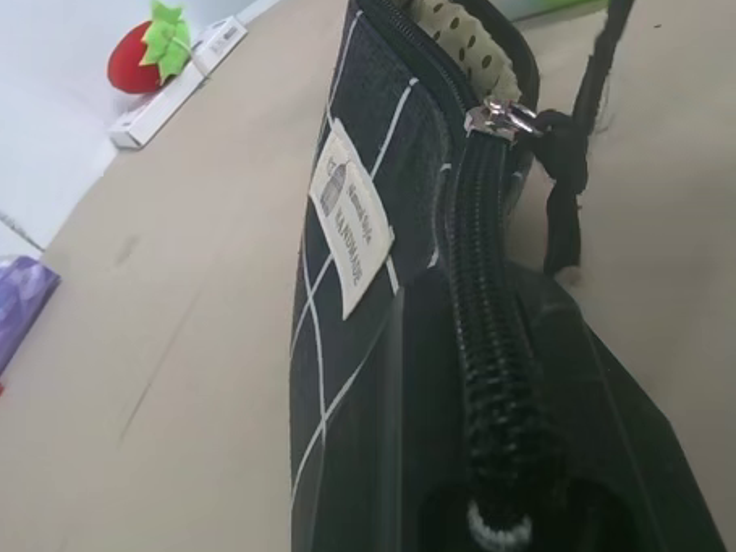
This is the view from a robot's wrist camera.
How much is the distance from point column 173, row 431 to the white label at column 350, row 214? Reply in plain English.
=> Roughly 15.1cm.
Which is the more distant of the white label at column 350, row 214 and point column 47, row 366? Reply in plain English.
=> Point column 47, row 366, I'd say.
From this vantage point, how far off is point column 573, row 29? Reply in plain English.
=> Roughly 24.4cm from the viewpoint.
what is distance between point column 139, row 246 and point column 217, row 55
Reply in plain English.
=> I get 32.8cm.
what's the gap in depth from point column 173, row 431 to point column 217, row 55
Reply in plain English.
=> 43.4cm, approximately.
